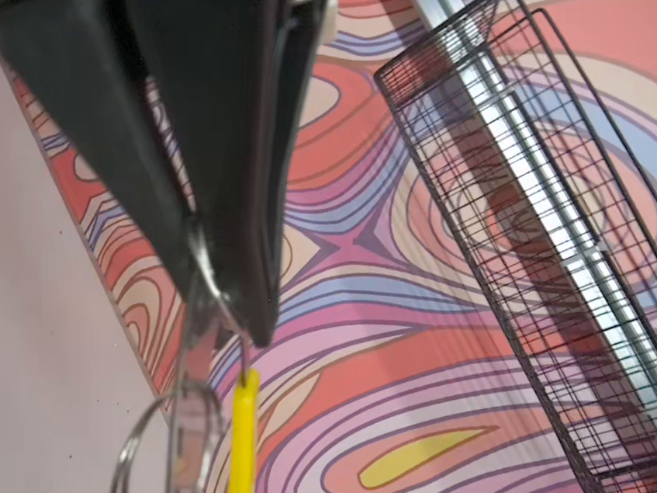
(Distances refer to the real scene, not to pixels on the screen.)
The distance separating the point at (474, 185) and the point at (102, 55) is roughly 54.7 centimetres.
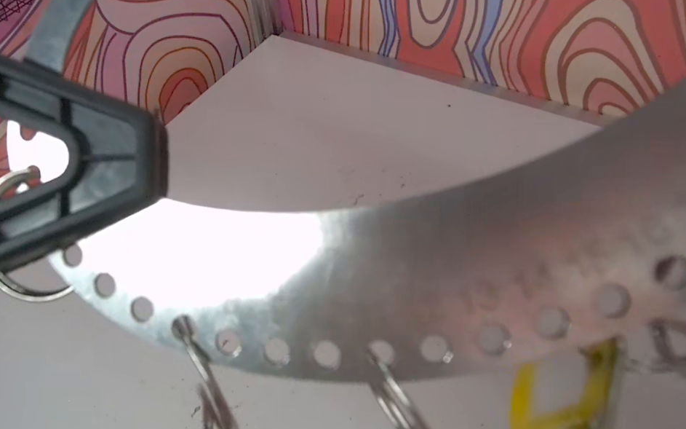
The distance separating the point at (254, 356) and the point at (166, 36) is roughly 69.4 centimetres.
